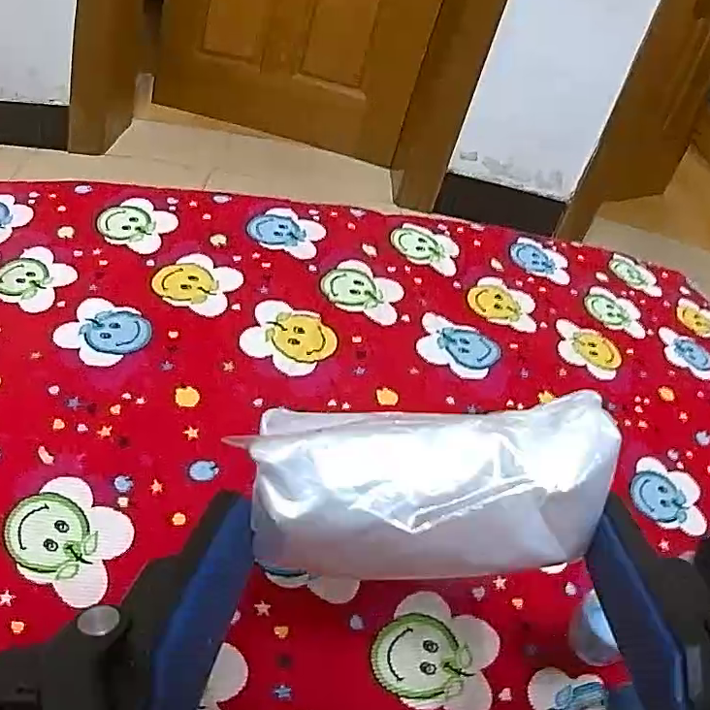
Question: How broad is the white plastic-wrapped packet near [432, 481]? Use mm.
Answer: About 32mm across.

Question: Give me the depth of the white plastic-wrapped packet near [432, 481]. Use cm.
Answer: It's about 10.2cm away.

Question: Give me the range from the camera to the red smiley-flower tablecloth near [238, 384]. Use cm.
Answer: Around 20.5cm.

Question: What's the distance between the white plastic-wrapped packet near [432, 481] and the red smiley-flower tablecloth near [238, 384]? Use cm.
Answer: It comes to 12.4cm.

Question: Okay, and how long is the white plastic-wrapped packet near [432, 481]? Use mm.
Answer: Probably 66mm.

